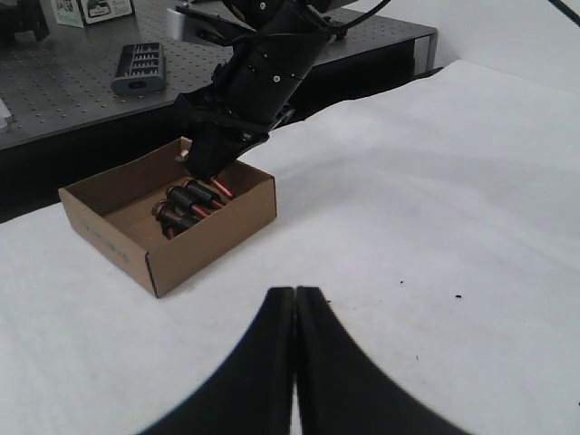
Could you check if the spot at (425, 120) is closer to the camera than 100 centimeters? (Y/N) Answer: Y
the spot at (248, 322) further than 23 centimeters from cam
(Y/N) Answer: Y
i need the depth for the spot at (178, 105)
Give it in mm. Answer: 373 millimeters
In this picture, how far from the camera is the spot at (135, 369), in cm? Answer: 31.4 centimeters
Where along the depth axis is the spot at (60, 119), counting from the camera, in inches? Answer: 21.2 inches
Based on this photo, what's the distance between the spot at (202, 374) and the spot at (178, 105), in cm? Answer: 21.1 centimeters
